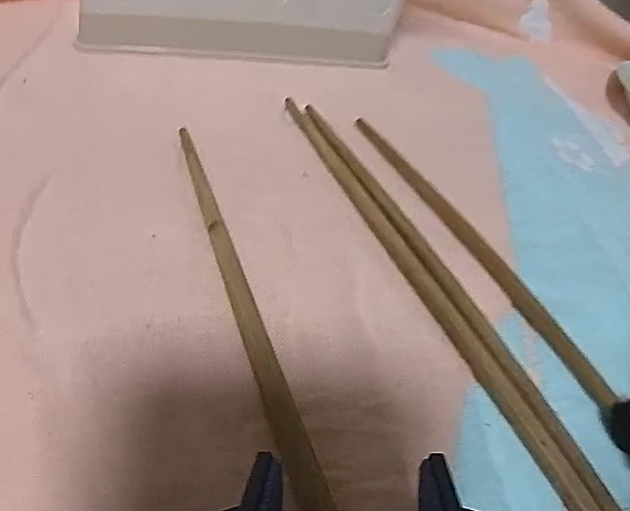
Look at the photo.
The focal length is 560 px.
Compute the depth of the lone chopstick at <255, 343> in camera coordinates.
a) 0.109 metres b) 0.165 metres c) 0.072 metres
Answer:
b
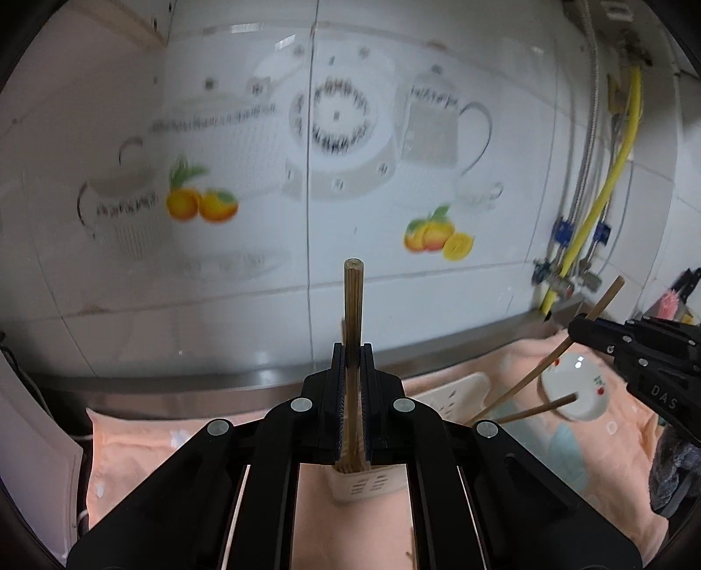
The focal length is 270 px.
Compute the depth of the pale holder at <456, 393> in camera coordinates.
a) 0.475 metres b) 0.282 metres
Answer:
b
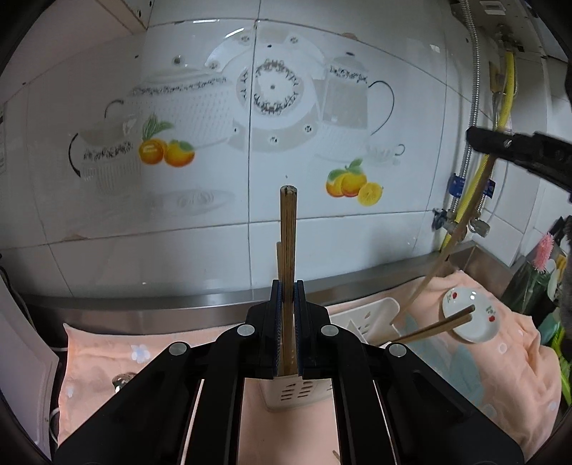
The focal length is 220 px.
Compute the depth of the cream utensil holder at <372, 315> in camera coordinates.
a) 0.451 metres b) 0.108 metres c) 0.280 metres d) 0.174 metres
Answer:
c
